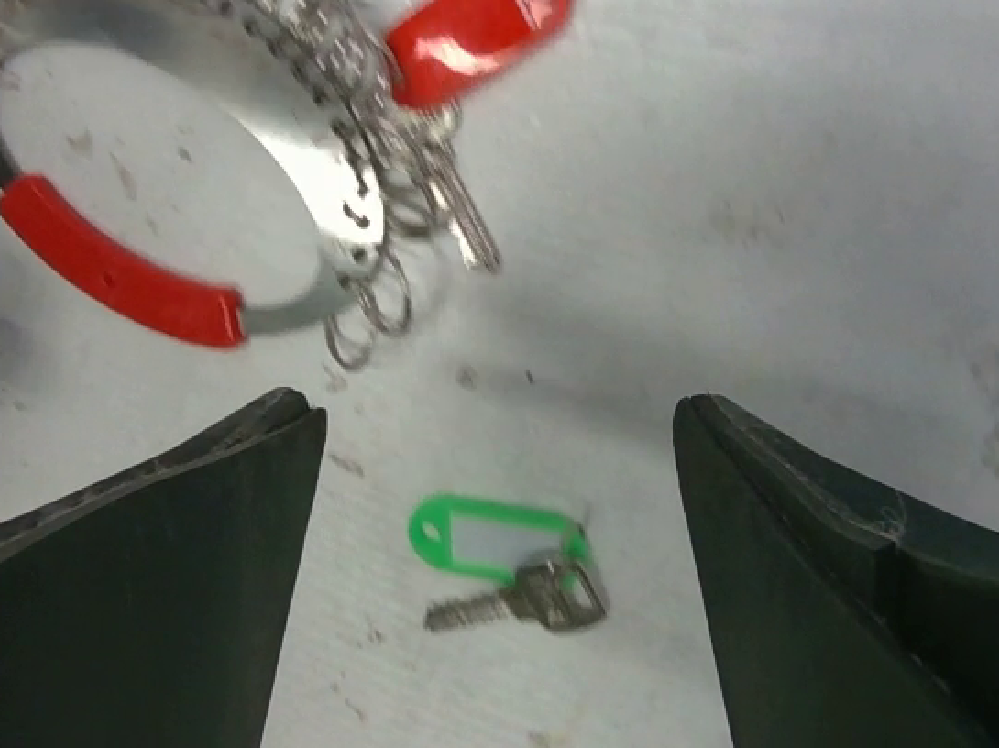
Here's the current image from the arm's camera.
Prompt: Suppose the image is rotated 180 degrees. Which of the red tag at (501, 10) or the plain silver key at (556, 600) would end up nearer the bottom edge?
Response: the red tag

Prompt: Pulling a blind down over this picture from the top, which disappears first: the red tag at (501, 10) or the plain silver key at (556, 600)?
Response: the red tag

